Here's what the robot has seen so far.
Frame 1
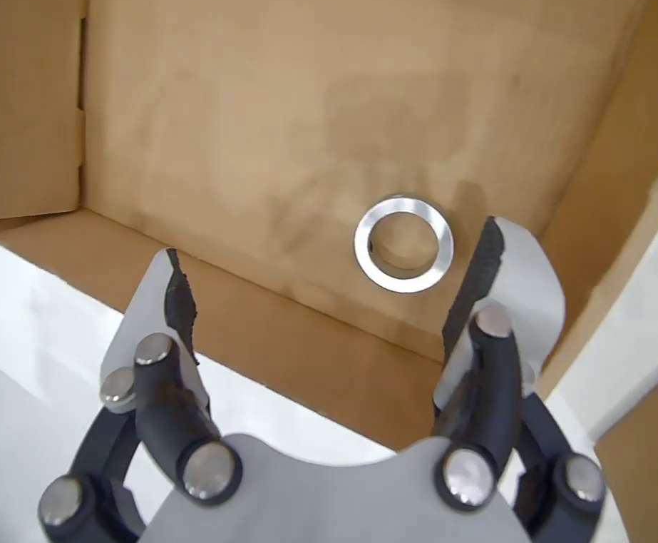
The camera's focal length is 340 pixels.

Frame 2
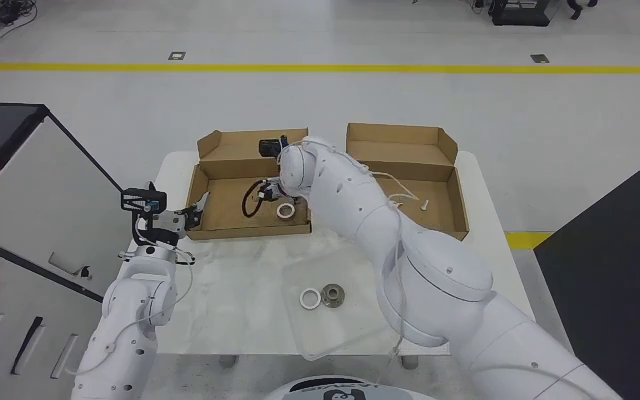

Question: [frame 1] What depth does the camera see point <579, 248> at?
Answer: 12.2 cm

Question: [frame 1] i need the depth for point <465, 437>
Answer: 6.7 cm

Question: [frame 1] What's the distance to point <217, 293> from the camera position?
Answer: 21.5 cm

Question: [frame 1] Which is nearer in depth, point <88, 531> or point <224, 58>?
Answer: point <88, 531>

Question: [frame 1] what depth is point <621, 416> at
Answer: 18.3 cm

